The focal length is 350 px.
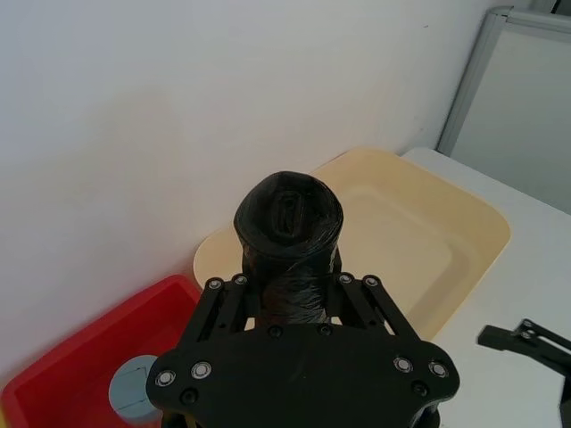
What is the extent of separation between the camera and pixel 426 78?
68.0 cm

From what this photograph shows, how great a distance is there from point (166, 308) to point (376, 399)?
34.7cm

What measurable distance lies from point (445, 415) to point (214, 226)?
0.33m

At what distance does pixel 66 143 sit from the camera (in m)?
0.26

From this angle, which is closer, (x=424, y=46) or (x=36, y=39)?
(x=36, y=39)

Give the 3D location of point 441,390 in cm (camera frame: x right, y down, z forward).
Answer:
(4.3, 4.8, 9.6)

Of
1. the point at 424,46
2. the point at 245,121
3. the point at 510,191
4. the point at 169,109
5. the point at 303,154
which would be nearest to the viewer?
the point at 169,109

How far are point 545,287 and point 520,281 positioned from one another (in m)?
0.04

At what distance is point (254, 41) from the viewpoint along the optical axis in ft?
1.11

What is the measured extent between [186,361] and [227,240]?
344 mm

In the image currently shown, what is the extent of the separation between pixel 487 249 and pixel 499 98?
44.9 cm

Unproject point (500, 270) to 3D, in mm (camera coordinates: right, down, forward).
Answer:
(342, 87, 552)

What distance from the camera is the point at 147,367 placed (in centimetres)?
29.2

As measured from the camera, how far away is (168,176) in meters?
0.34

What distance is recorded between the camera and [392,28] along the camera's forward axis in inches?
19.73

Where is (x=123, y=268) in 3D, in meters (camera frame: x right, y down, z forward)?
(-0.163, 0.054, 0.353)

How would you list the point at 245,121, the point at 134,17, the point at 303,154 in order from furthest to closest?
the point at 303,154 → the point at 245,121 → the point at 134,17

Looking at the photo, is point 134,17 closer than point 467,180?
Yes

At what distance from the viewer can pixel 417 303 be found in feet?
1.56

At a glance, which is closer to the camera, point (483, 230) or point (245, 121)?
point (245, 121)

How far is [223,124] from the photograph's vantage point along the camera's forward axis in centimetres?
35.9

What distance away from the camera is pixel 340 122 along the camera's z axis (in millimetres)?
525

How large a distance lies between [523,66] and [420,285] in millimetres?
572
